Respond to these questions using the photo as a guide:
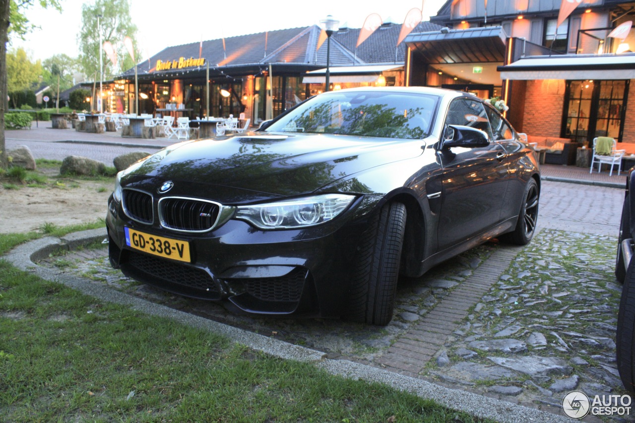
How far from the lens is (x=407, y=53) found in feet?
70.1

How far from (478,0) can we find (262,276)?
2463cm

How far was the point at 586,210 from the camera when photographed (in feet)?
29.1

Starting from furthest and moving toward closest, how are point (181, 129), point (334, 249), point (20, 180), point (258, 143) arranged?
point (181, 129), point (20, 180), point (258, 143), point (334, 249)

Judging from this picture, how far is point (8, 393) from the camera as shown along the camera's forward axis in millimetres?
2230

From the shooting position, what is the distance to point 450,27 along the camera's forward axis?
25312 mm

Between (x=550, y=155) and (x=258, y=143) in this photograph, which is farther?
(x=550, y=155)

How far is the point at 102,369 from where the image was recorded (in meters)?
2.47

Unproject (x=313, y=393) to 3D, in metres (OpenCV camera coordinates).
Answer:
(-0.02, 0.81, 2.31)

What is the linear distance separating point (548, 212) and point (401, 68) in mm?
15168

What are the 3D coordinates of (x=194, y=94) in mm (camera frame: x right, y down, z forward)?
(-9000, -8546, 38125)

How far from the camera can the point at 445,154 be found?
12.3 ft

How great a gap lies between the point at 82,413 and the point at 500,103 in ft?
52.3

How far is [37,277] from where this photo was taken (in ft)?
12.1

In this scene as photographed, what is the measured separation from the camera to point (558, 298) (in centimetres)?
393

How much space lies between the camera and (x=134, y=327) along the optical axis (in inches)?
116

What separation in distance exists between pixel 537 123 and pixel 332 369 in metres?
20.3

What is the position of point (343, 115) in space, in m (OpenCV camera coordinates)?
(0.21, -0.78, 4.23)

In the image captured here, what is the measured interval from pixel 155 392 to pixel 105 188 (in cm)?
654

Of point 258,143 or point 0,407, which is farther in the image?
point 258,143

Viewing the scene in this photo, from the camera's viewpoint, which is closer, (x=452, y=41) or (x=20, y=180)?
(x=20, y=180)

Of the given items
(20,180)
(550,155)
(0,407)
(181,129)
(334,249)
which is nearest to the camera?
(0,407)

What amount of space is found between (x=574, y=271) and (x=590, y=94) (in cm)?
1725
